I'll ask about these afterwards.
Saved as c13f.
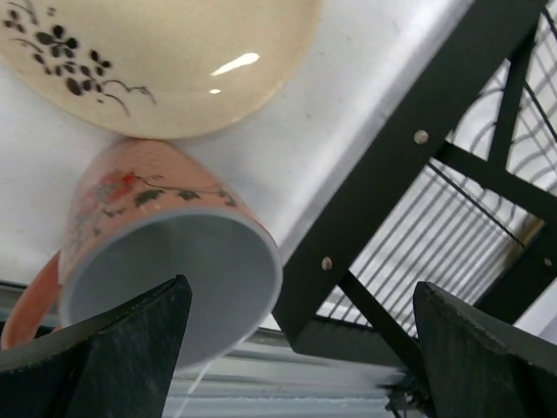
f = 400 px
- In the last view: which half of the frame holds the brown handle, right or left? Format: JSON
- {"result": "left"}
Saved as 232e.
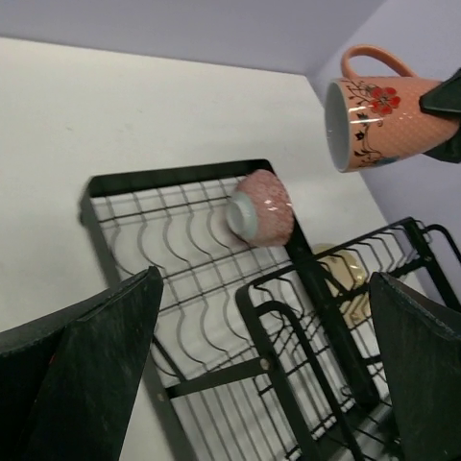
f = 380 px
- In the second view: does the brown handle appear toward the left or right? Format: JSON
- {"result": "right"}
